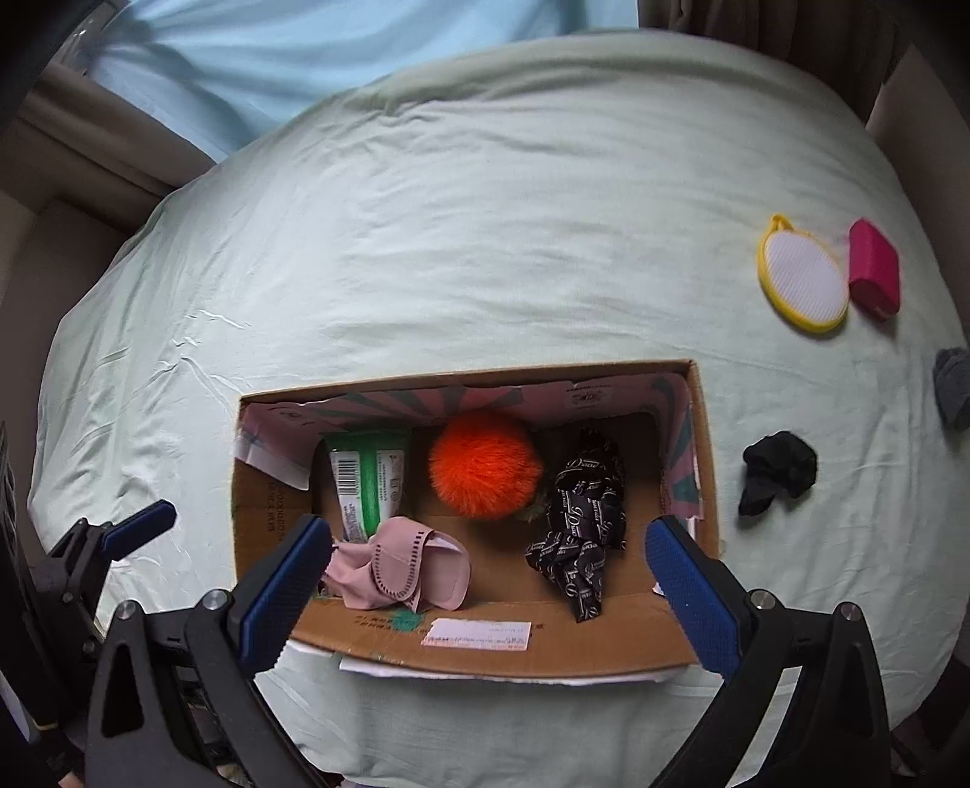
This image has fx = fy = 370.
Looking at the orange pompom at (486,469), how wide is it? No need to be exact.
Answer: Roughly 7 centimetres
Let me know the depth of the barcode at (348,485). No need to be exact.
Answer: Roughly 27 centimetres
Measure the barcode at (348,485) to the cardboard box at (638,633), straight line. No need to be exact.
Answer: Roughly 23 centimetres
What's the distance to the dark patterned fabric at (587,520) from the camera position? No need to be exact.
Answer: Roughly 22 centimetres
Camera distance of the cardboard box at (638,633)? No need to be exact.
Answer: Roughly 18 centimetres
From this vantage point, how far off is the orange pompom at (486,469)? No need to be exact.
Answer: Roughly 23 centimetres
